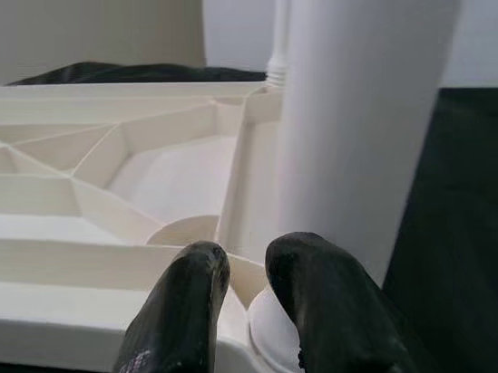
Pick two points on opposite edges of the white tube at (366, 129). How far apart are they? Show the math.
Physical size ≈ 3.2 cm
Edge pixels: (283, 111), (421, 142)
Size in the image = √((421 - 283)² + (142 - 111)²) = 141 px
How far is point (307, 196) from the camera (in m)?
0.092
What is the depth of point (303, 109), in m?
0.084
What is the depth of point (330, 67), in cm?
7.7
